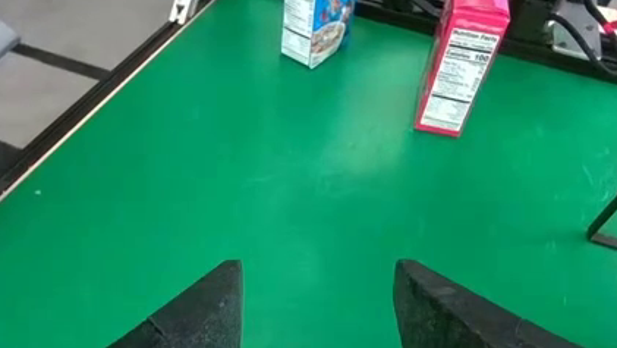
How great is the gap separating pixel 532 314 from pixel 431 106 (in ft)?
0.631

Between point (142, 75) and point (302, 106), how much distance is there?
16.6 cm

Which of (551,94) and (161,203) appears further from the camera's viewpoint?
(551,94)

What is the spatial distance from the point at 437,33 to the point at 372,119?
0.309 ft

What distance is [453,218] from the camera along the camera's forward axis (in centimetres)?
38.5

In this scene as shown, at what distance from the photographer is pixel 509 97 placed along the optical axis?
0.504 metres

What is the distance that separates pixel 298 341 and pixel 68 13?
2.157 metres

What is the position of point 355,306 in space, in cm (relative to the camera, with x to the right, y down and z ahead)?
(3.2, 9.1, 32.4)

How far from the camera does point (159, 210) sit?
0.365 metres

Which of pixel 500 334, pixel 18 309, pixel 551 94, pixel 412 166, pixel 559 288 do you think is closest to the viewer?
pixel 500 334

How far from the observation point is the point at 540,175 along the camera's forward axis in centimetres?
42.8

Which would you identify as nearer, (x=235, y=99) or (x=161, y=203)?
(x=161, y=203)

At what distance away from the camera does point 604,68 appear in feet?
1.723

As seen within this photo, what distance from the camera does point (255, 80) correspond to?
49.0cm

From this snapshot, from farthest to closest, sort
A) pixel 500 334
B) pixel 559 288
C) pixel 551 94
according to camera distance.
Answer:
pixel 551 94 → pixel 559 288 → pixel 500 334

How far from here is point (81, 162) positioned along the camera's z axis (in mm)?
392

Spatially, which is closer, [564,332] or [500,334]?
[500,334]

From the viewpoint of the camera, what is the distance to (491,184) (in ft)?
1.361

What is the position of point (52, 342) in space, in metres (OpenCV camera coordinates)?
(-0.162, 0.106, 0.285)

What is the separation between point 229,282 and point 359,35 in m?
0.509

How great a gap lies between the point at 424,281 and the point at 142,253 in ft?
0.937

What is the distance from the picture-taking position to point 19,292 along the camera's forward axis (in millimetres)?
306

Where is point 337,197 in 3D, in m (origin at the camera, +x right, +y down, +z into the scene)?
(0.023, 0.019, 0.391)
